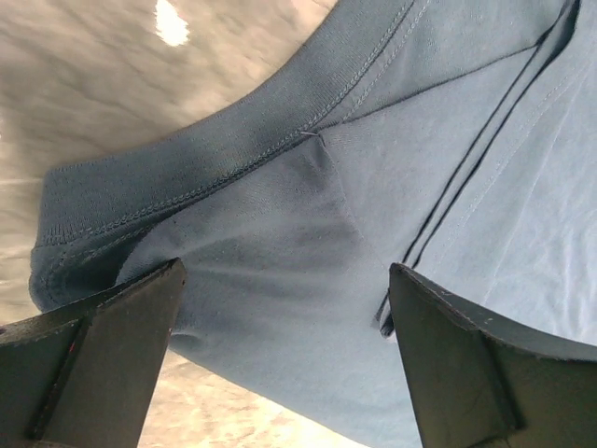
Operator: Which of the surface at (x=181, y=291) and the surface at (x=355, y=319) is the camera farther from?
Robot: Of the surface at (x=181, y=291) and the surface at (x=355, y=319), the one sitting further away is the surface at (x=355, y=319).
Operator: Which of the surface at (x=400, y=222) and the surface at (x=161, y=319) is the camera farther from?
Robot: Of the surface at (x=400, y=222) and the surface at (x=161, y=319), the one sitting further away is the surface at (x=400, y=222).
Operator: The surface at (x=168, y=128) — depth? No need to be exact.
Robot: The surface at (x=168, y=128) appears at a camera distance of 125 millimetres.
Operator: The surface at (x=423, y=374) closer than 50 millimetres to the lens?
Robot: No.
